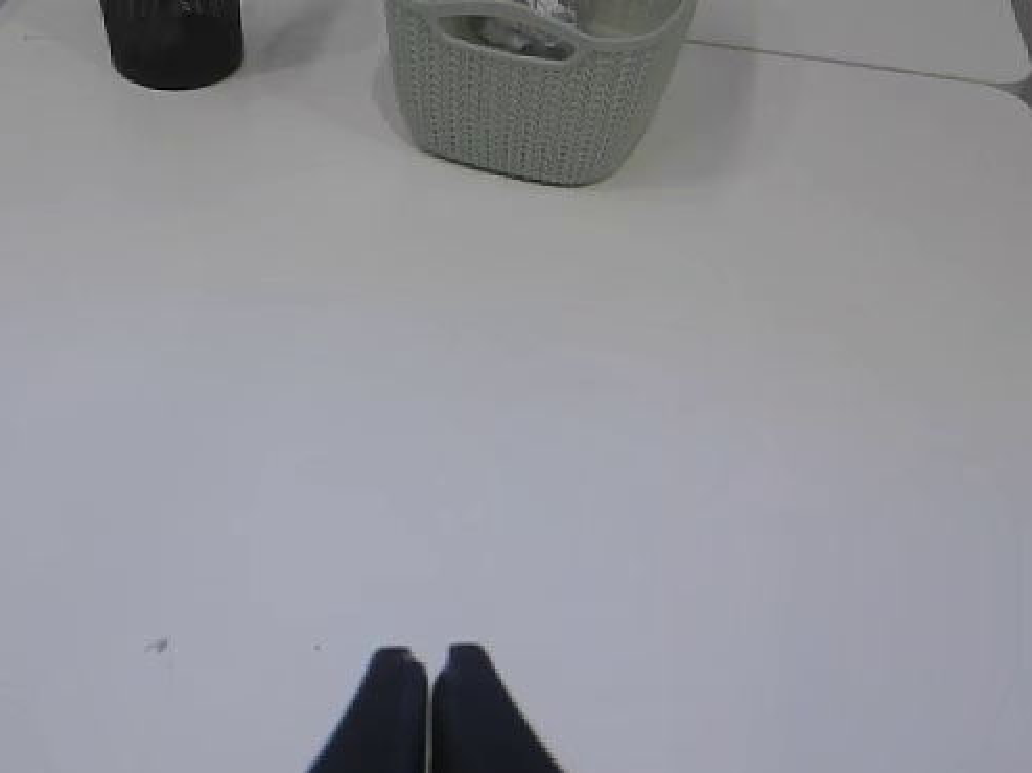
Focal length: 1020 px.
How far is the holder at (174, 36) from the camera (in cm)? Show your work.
True size ≈ 7.6 cm
Edge pixels: (109, 45), (243, 45)
Size in pixels = 243 - 109 = 134 px
Depth = focal length * true size / size in pixels = 1020 * 7.6 / 134 = 57.9 cm
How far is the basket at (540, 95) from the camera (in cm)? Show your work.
True size ≈ 14.0 cm
Edge pixels: (395, 92), (663, 92)
Size in pixels = 663 - 395 = 268 px
Depth = focal length * true size / size in pixels = 1020 * 14.0 / 268 = 53.3 cm
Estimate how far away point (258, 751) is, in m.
0.344
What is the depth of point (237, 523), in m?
0.402
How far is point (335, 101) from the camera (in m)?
0.605
